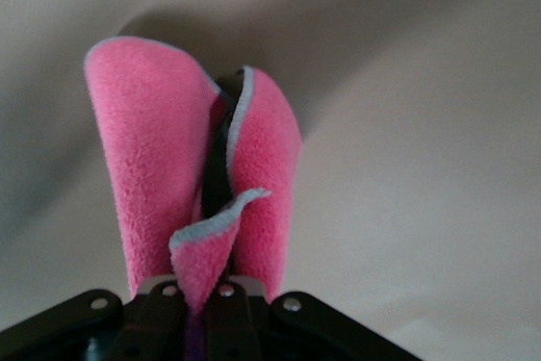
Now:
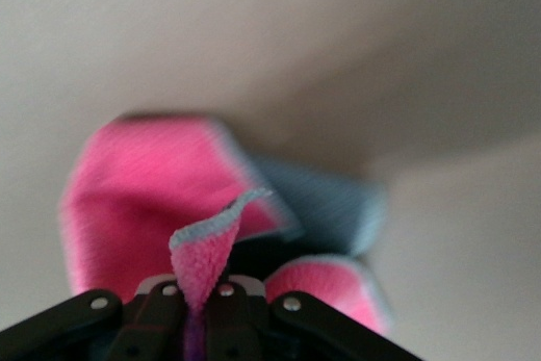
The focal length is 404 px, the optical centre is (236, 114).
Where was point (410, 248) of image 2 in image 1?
[323, 118]
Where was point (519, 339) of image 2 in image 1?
[422, 170]
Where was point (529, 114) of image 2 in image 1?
[364, 3]
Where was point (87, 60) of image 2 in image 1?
[72, 35]
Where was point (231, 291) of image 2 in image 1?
on the gripper
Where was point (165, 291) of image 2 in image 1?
on the gripper
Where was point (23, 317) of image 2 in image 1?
[71, 244]
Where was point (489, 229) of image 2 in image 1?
[370, 90]
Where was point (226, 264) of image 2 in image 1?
on the gripper
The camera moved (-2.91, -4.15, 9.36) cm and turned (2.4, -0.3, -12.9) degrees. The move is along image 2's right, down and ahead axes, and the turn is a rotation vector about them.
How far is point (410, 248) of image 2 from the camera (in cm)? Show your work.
Same point in image 1: (323, 118)
Lens distortion: small
Corrected for the turn = (323, 118) rotated by (-2.4, 0.3, 12.9) degrees = (320, 154)
Parallax in y = 154 - 248 = -94 px
Pixels from centre = 154 - 114 = 40 px
Depth = (focal length * move down - pixels from centre * move ahead) / parallax = (404 * (-4.15) - 40 * 9.36) / (-94) = (-1676.6 - 374.4) / (-94) = -2051 / (-94) = 21.8 cm
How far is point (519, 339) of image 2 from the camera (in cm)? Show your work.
Same point in image 1: (422, 170)
Lens distortion: small
Corrected for the turn = (422, 170) rotated by (-2.4, 0.3, 12.9) degrees = (407, 228)
Parallax in x = 407 - 519 = -112 px
Pixels from centre = 407 - 236 = 171 px
Depth = (focal length * move right - pixels from centre * move ahead) / parallax = (404 * (-2.91) - 171 * 9.36) / (-112) = (-1175.64 - 1600.56) / (-112) = -2776.2 / (-112) = 24.8 cm
